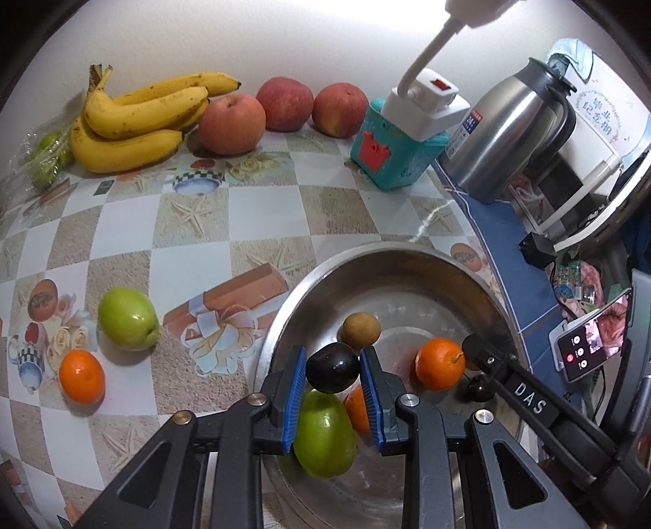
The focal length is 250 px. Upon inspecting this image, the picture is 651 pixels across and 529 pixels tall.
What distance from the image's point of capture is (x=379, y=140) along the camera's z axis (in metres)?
0.225

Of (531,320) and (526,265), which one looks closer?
(531,320)

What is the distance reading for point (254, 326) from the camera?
0.164 meters

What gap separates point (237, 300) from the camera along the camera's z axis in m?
0.168

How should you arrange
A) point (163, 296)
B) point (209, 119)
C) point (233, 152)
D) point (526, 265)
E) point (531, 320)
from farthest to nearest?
point (526, 265)
point (531, 320)
point (233, 152)
point (209, 119)
point (163, 296)

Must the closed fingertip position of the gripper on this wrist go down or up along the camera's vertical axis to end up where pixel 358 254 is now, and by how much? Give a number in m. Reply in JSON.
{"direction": "up", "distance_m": 0.057}

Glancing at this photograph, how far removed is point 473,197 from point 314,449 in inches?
15.78

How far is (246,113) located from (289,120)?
2.94 inches

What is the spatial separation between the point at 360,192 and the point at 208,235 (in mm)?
159

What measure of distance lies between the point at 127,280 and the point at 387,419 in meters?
0.194

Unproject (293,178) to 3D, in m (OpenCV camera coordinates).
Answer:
(-0.036, -0.109, 0.232)

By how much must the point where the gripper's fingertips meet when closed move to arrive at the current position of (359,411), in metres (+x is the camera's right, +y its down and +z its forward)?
(0.018, 0.039, 0.005)

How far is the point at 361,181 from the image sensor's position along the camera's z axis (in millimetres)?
261

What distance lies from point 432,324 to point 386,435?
0.162 m

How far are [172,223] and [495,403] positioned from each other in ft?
1.092

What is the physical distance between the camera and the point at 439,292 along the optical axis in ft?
0.693

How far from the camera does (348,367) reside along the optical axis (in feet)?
0.366

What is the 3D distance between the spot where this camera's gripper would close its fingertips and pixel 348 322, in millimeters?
41

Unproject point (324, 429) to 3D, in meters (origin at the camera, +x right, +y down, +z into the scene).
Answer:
(-0.003, 0.077, 0.120)

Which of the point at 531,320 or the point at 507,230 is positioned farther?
the point at 507,230

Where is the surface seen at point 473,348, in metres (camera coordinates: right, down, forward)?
(0.106, 0.046, 0.160)

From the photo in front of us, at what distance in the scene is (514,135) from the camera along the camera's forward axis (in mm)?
237

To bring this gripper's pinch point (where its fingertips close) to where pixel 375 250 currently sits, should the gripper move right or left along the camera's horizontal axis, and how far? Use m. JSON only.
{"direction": "right", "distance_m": 0.034}

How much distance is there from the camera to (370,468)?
0.142 metres

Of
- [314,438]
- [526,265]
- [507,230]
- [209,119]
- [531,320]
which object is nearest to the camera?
[314,438]

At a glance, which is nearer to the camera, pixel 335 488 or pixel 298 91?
pixel 335 488

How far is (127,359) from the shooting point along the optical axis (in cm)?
12.5
